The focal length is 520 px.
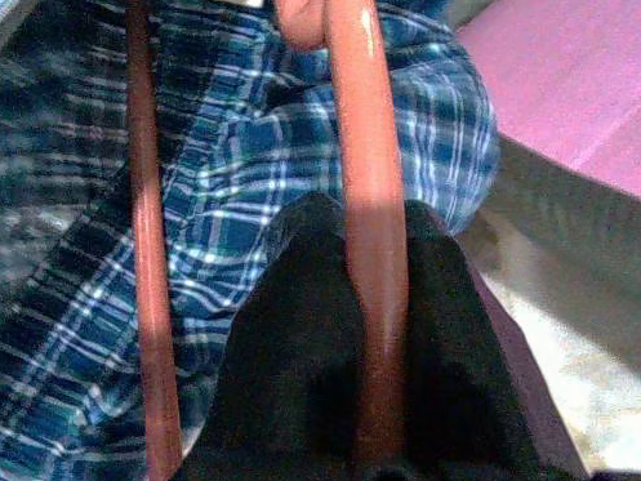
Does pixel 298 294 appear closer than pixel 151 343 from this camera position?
Yes

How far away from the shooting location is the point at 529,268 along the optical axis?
0.881 meters

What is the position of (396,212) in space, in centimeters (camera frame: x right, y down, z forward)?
(1.0, -0.4, 7.1)

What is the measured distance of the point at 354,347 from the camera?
6.2 centimetres

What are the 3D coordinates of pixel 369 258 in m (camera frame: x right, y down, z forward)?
(0.006, 0.002, 0.069)

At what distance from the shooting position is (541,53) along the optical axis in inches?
21.36

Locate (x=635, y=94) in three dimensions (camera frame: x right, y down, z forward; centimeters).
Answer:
(28.4, -13.1, 46.8)

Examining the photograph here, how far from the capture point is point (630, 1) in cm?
52.7

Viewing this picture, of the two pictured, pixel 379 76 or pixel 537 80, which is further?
pixel 537 80

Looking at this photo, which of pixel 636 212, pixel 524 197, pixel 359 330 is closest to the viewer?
pixel 359 330

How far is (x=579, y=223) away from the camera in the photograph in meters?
0.513

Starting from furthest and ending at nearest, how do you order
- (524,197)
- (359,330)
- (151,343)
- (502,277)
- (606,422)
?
(502,277)
(606,422)
(524,197)
(151,343)
(359,330)

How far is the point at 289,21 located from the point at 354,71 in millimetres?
18

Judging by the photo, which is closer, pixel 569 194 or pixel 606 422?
pixel 569 194

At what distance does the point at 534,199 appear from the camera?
0.545 metres

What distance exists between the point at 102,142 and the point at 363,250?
0.141m

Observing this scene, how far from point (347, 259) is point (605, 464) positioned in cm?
76.9

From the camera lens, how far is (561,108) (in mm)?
494

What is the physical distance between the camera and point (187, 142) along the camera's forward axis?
0.172 metres

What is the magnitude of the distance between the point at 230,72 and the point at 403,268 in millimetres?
126

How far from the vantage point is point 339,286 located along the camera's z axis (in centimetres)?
6.8

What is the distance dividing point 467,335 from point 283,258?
0.026 m

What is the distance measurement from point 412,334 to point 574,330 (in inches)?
32.27
